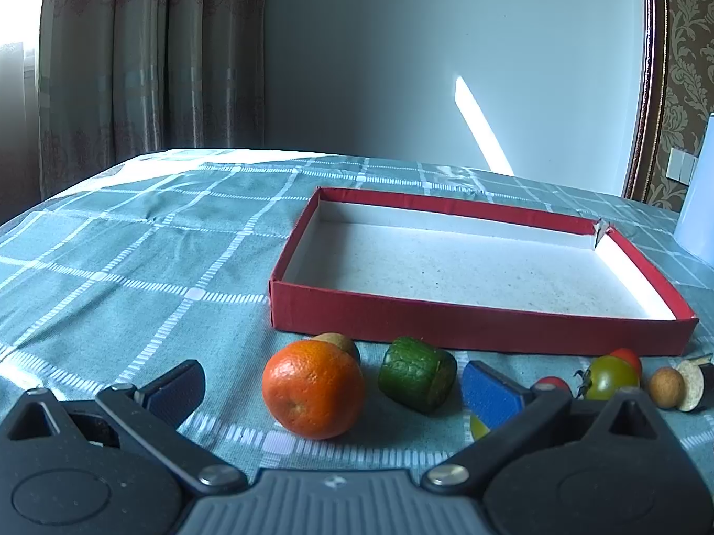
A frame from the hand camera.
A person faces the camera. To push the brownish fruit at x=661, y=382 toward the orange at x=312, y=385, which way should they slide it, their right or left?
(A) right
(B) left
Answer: (A)
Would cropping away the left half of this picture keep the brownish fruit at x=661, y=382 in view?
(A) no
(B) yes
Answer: (B)
